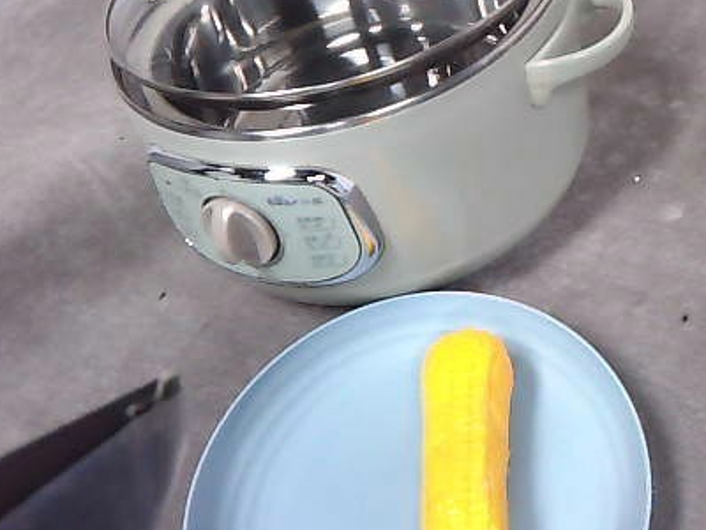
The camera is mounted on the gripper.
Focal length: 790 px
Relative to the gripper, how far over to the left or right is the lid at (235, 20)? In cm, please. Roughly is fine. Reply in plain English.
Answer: Compared with the fingertips, the lid at (235, 20) sits off to the side by 13cm to the left.
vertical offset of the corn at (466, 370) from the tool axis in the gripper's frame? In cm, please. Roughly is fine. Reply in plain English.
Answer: The gripper's vertical error to the corn at (466, 370), expressed in its own frame, is 11cm down.
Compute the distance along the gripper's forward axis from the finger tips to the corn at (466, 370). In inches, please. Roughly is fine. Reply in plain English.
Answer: Along the gripper's pointing direction, the corn at (466, 370) lies ahead of the fingertips by 8in.
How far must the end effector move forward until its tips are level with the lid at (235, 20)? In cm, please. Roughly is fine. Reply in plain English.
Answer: Along the tool axis, the lid at (235, 20) sits beyond the tool tip by 37cm.
